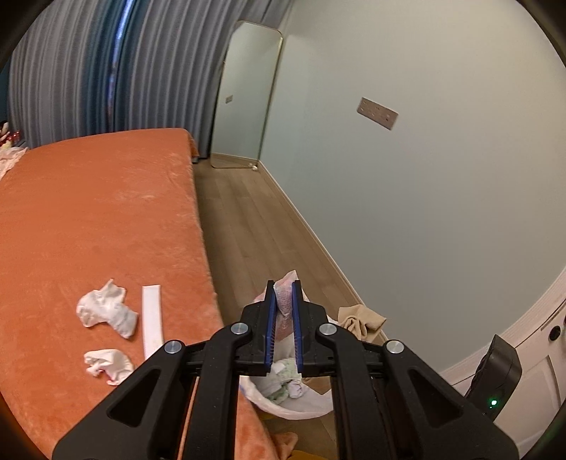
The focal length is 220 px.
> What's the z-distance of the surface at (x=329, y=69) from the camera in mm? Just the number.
1112
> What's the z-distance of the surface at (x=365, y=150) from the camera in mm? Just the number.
1012
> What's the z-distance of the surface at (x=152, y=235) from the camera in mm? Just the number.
539
